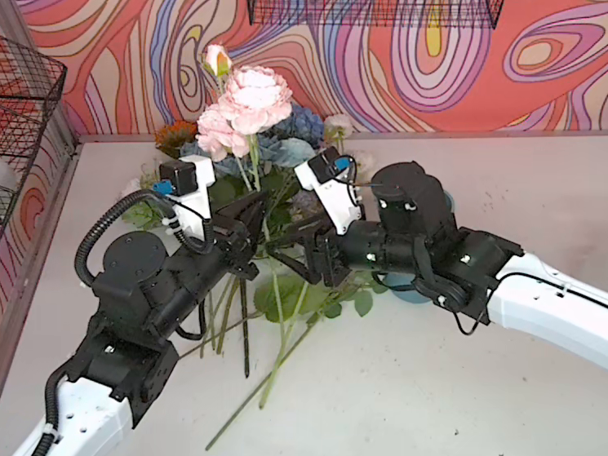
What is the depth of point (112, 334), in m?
0.603
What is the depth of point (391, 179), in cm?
60.7
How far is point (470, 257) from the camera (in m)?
0.592
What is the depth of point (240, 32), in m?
1.102
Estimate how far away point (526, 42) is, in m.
1.126
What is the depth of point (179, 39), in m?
1.111
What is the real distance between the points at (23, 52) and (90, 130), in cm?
42.0
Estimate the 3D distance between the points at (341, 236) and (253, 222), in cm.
10.7
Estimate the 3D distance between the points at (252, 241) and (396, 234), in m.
0.170
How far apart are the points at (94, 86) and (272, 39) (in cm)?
37.0
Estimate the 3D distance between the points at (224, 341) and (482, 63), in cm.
71.1
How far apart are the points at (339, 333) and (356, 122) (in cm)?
48.6
